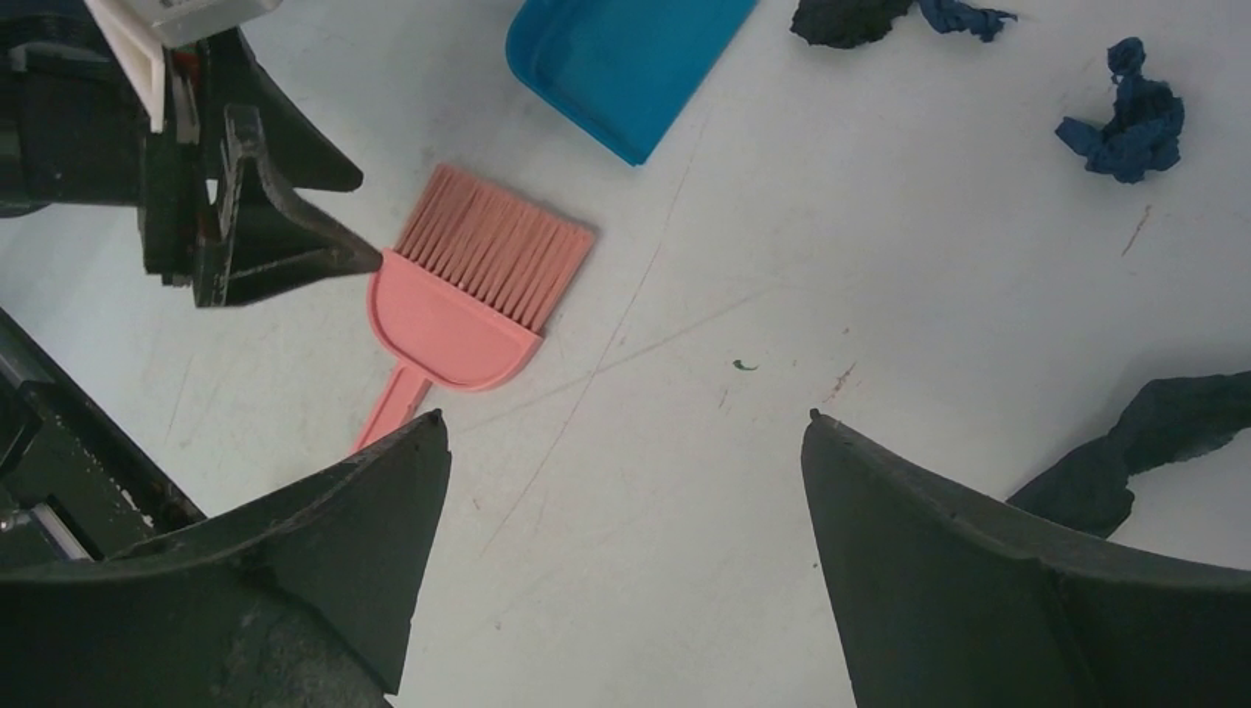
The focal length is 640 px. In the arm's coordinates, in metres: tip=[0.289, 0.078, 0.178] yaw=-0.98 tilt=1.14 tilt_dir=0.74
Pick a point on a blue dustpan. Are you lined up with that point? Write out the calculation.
Blue dustpan: pixel (614, 58)
Spot straight below the gripper: (731, 462)
Error right in the picture ≈ -0.058 m
Error up in the picture ≈ 0.231 m
Picture right, in the arm's axes = (cos(yaw), sin(yaw)) = (cos(-0.98), sin(-0.98)) = (0.557, -0.830)
Picture up, in the arm's axes = (-sin(yaw), cos(yaw)) = (0.830, 0.557)
Move = error right × picture right + error up × picture up = -0.058 × (0.557, -0.830) + 0.231 × (0.830, 0.557) = (0.159, 0.177) m
Goal = tip + move = (0.289, 0.078) + (0.159, 0.177) = (0.448, 0.255) m
Length of the move = √(0.159² + 0.177²) = 0.238 m
Lined up (within 0.02 m)? 0.238 ≥ 0.02, so no
